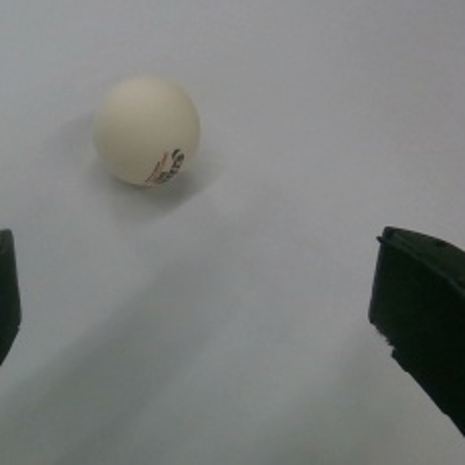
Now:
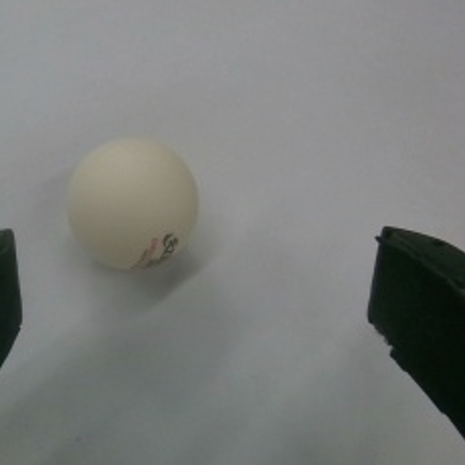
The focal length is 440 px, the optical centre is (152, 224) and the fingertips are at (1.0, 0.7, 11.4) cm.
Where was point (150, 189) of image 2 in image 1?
[162, 113]
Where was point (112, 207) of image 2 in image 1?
[131, 128]
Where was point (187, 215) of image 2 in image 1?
[191, 137]
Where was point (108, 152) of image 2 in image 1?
[127, 86]
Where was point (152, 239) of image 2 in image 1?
[164, 153]
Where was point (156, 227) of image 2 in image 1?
[166, 145]
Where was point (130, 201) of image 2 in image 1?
[145, 123]
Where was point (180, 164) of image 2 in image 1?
[186, 97]
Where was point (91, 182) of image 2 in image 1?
[112, 112]
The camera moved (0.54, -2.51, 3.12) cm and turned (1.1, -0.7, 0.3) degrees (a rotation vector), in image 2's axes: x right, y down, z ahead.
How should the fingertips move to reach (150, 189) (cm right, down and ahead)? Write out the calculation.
Match in image 1: (162, 113)
Lens distortion: small
Corrected for the turn = (162, 113) rotated by (-1.1, 0.7, -0.3) degrees = (167, 122)
Parallax in y = 122 - 189 = -67 px
Pixels from centre = 122 - 224 = -102 px
Depth = (focal length * move down - pixels from centre * move ahead) / parallax = (440 * (-2.51) - (-102) * 3.12) / (-67) = (-1104.4 - (-318.24)) / (-67) = -786.16 / (-67) = 11.7 cm
Right of the camera = (x - centre x) * depth / focal length = (150 - 152) * 11.7 / 440 = -0.1 cm
Down from the camera = (y - centre y) * depth / focal length = (189 - 224) * 11.7 / 440 = -0.9 cm
From the fingertips = (right, down, depth) - fingertips = (-0.1, -0.9, 11.7) - (1.0, 0.7, 11.4) = (-1.1, -1.6, 0.3) cm
If I closed now, would that point be between the fingertips? maybe
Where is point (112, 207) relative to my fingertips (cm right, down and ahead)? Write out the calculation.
Match in image 1: (131, 128)
Lens distortion: small
Corrected for the turn = (131, 128) rotated by (-1.1, 0.7, -0.3) degrees = (136, 137)
Parallax in y = 137 - 207 = -70 px
Pixels from centre = 137 - 224 = -87 px
Depth = (focal length * move down - pixels from centre * move ahead) / parallax = (440 * (-2.51) - (-87) * 3.12) / (-70) = (-1104.4 - (-271.44)) / (-70) = -832.96 / (-70) = 11.9 cm
Right of the camera = (x - centre x) * depth / focal length = (112 - 152) * 11.9 / 440 = -1.1 cm
Down from the camera = (y - centre y) * depth / focal length = (207 - 224) * 11.9 / 440 = -0.5 cm
From the fingertips = (right, down, depth) - fingertips = (-1.1, -0.5, 11.9) - (1.0, 0.7, 11.4) = (-2.1, -1.2, 0.5) cm
If I closed now, would that point be between the fingertips? maybe
